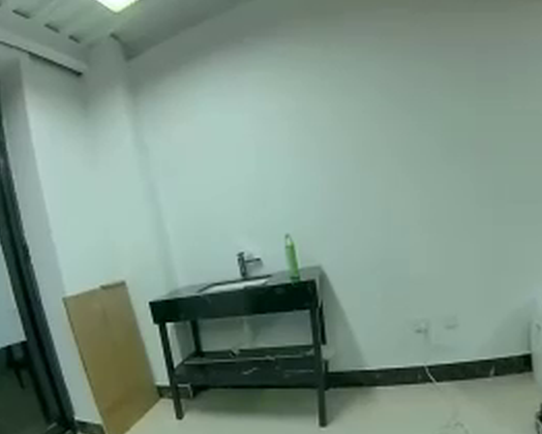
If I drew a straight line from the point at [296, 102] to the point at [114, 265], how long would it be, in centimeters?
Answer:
That's roughly 161.7 centimeters.
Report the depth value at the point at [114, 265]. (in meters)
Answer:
Maybe 1.986 meters.
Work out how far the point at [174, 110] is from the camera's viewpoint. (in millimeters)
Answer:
It's roughly 2211 millimeters from the lens.
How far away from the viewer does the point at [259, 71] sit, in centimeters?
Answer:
Around 208.8 centimeters.
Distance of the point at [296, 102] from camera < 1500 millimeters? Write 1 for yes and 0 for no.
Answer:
0
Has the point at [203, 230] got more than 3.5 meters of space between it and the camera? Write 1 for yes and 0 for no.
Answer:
0
